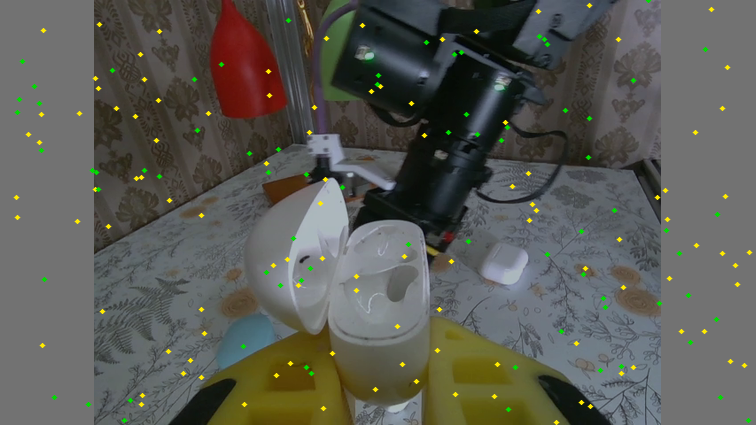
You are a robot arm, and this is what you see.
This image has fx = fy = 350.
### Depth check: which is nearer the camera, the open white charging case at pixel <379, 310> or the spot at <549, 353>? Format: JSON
{"result": "open white charging case at pixel <379, 310>"}

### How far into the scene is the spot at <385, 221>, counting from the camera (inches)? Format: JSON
{"result_in": 3.8}

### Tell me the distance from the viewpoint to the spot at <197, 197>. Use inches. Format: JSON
{"result_in": 24.0}

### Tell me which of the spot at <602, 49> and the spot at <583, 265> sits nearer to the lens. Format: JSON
{"result": "spot at <583, 265>"}

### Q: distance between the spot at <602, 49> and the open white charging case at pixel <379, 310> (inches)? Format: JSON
{"result_in": 27.0}

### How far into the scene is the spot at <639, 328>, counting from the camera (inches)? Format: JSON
{"result_in": 12.0}

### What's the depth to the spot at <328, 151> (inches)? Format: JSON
{"result_in": 10.5}

